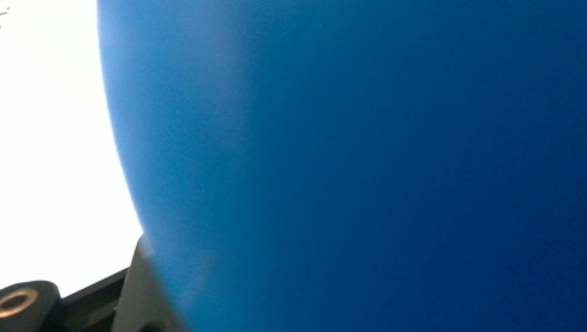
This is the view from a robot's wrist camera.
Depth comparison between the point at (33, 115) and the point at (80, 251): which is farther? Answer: the point at (33, 115)
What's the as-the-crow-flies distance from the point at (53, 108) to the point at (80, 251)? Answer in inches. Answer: 6.7 inches
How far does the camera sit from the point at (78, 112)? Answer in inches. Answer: 10.5 inches
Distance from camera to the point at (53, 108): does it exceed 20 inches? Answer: no
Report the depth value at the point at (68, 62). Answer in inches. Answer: 13.1 inches
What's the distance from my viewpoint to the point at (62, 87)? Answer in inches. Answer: 11.7 inches
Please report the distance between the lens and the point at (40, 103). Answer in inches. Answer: 10.9 inches
